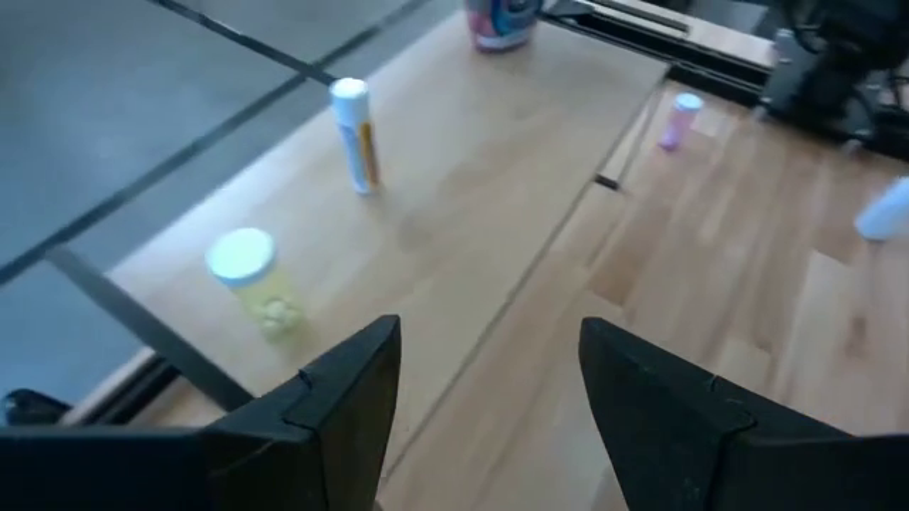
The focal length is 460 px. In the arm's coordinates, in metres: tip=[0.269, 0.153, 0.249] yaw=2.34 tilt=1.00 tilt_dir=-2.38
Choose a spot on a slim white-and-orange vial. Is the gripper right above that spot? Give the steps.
Slim white-and-orange vial: at (355, 132)
Spot straight below the gripper: below the picture
Gap right in the picture ≈ -0.066 m
Gap up in the picture ≈ 0.160 m
Picture right, in the arm's axes = (cos(yaw), sin(yaw)) = (cos(2.34), sin(2.34)) = (-0.696, 0.718)
Picture up, in the arm's axes = (-sin(yaw), cos(yaw)) = (-0.718, -0.696)
Move = gap right × picture right + gap up × picture up = -0.066 × (-0.696, 0.718) + 0.160 × (-0.718, -0.696) = (-0.069, -0.159) m
Goal = tip + move = (0.269, 0.153) + (-0.069, -0.159) = (0.200, -0.006) m
Length of the move = √((-0.069)² + (-0.159)²) = 0.173 m
Lined up (within 0.02 m)? 0.173 ≥ 0.02, so no
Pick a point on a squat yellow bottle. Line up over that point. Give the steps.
Squat yellow bottle: at (259, 281)
Spot straight below the gripper: below the picture
Gap right in the picture ≈ -0.094 m
Gap up in the picture ≈ 0.059 m
Picture right, in the arm's axes = (cos(yaw), sin(yaw)) = (cos(2.34), sin(2.34)) = (-0.696, 0.718)
Picture up, in the arm's axes = (-sin(yaw), cos(yaw)) = (-0.718, -0.696)
Move = gap right × picture right + gap up × picture up = -0.094 × (-0.696, 0.718) + 0.059 × (-0.718, -0.696) = (0.023, -0.109) m
Goal = tip + move = (0.269, 0.153) + (0.023, -0.109) = (0.292, 0.044) m
Length of the move = √(0.023² + (-0.109)²) = 0.111 m
Already lined up (within 0.02 m)? 0.111 ≥ 0.02, so no
